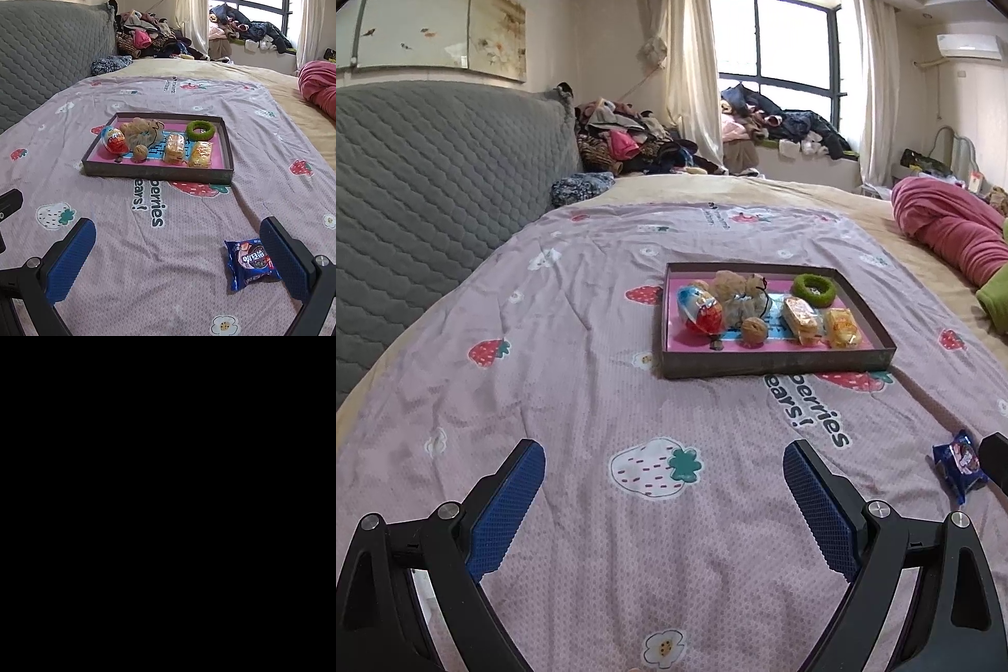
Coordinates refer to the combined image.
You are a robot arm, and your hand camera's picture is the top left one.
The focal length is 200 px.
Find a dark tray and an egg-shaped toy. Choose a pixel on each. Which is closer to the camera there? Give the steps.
Dark tray: at (155, 173), depth ≈ 37.2 cm
Egg-shaped toy: at (114, 139), depth ≈ 40.9 cm
Depths: 37.2 < 40.9
Closer to the camera: dark tray
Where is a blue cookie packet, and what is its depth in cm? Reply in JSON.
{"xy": [251, 262], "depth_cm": 21.1}
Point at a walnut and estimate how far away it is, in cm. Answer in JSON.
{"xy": [140, 152], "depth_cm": 40.6}
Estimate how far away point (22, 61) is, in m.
0.595
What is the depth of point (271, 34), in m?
2.250
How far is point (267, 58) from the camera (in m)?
2.440
